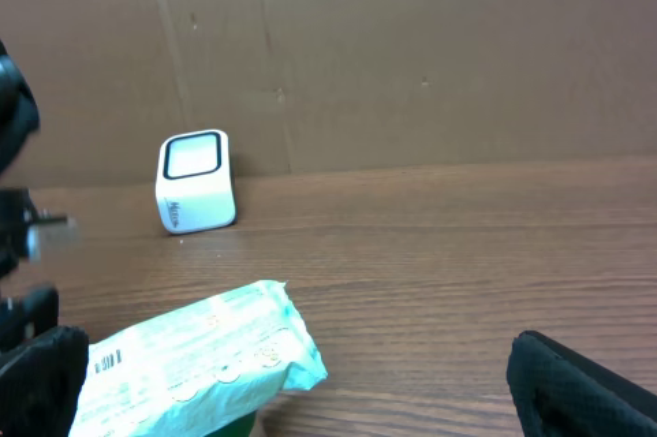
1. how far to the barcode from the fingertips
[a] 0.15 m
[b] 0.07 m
a
